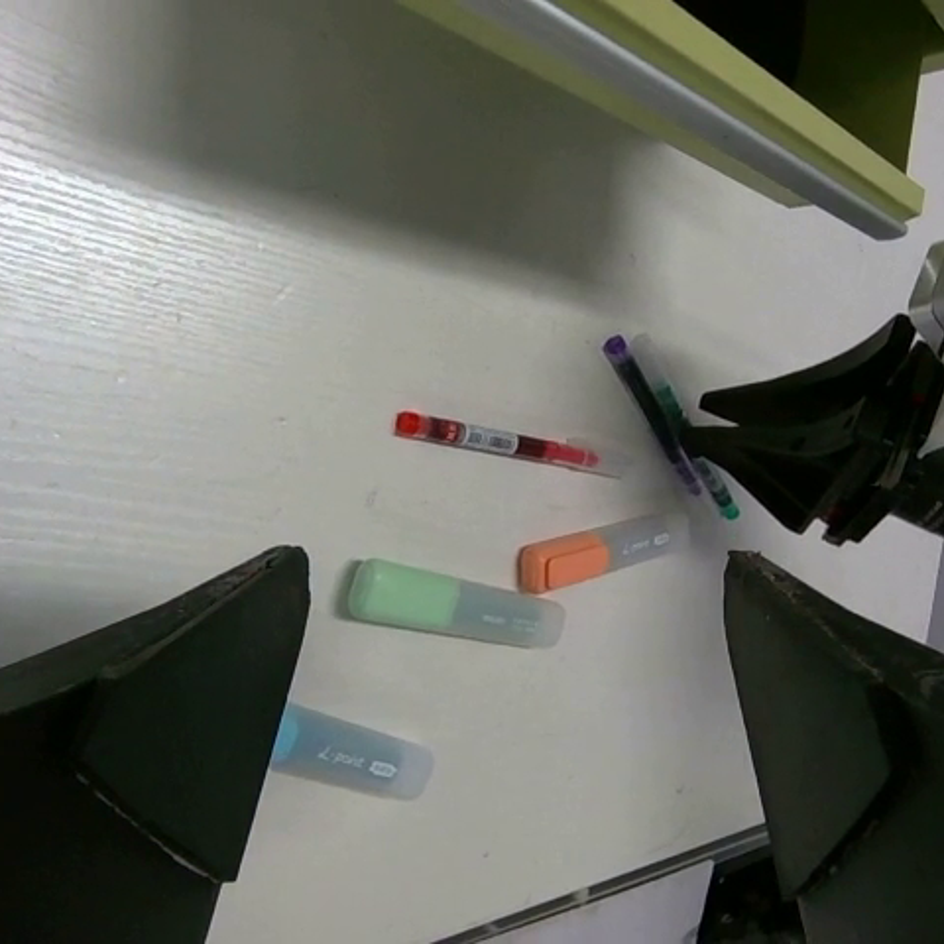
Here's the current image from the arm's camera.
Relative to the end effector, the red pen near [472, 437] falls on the left.
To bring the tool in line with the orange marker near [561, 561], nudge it right.
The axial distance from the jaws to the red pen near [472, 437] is 14 centimetres.
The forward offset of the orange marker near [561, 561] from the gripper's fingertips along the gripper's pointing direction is 12 centimetres.
